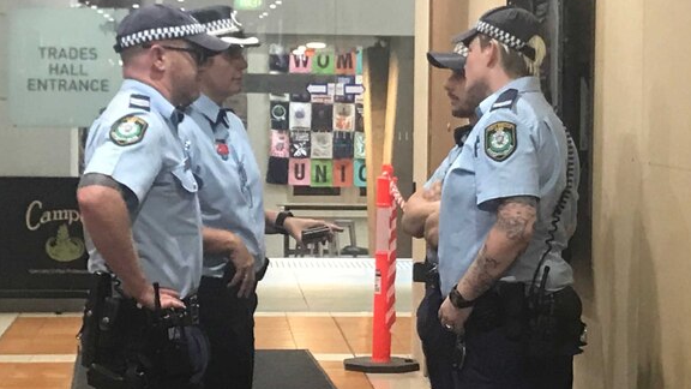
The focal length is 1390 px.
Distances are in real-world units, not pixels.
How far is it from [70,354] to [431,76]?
291 cm

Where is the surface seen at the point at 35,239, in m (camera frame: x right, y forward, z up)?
(-2.30, 10.39, -0.33)

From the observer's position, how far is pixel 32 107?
1066cm

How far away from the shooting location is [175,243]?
3627mm

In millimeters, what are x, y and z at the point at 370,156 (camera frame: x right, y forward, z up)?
(207, 11651, 317)

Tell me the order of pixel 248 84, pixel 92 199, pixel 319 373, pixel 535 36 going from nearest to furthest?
pixel 92 199, pixel 535 36, pixel 319 373, pixel 248 84

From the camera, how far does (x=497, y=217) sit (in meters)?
3.51

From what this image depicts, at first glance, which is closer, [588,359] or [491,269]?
[491,269]

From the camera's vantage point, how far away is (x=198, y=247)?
371 centimetres

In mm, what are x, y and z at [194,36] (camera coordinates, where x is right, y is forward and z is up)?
(-408, 3794, 428)

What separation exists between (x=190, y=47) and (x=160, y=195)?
1.51ft

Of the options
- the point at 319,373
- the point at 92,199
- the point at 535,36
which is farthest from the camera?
the point at 319,373

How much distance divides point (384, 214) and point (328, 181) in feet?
12.5

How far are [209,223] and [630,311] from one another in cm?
128

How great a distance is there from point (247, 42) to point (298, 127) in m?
7.09

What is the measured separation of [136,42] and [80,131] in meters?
7.19

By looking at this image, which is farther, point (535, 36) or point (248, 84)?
point (248, 84)

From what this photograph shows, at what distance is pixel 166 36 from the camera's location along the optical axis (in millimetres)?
3762

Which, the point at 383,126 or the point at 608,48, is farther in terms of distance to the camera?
the point at 383,126

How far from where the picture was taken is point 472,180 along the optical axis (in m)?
3.64

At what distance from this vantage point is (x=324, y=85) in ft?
37.4

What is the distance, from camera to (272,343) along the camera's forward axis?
919cm

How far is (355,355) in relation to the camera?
871 cm
